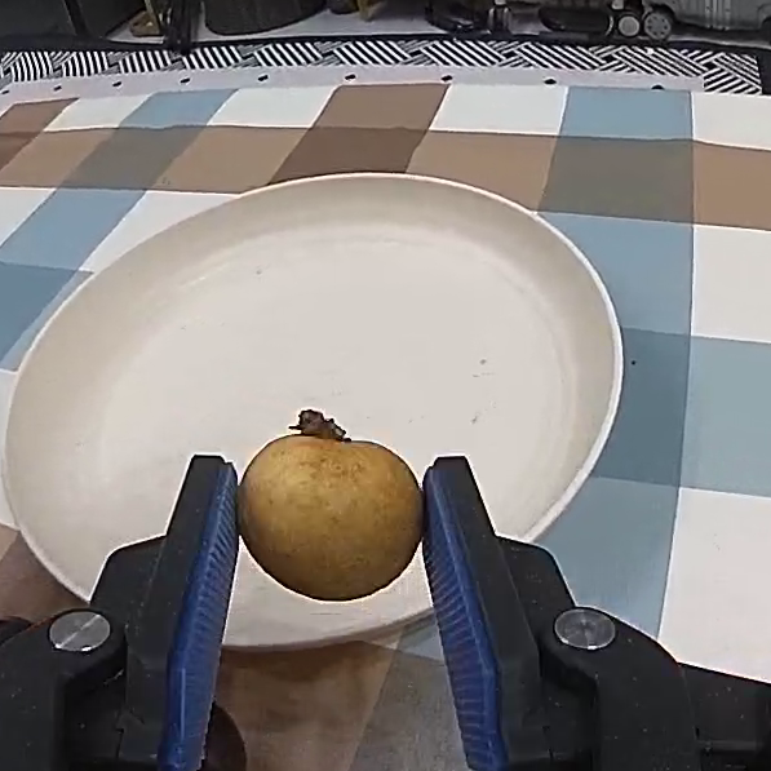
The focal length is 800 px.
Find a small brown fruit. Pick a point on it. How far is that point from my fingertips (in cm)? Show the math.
Where the fingertips would meet: at (336, 509), depth ≈ 12.9 cm
Small brown fruit: at (331, 519), depth ≈ 10.8 cm
Forward = object depth - fingertip depth = 10.8 - 12.9 = -2.1 cm
Right of the fingertips ≈ -0.1 cm
Down from the fingertips ≈ -0.5 cm
Straight-line distance = √(forward² + right² + down²) = √((-2.1)² + (-0.1)² + (-0.5)²) = 2.2 cm
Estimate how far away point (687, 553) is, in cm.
18.9
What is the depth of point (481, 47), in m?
1.50
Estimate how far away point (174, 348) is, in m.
0.29
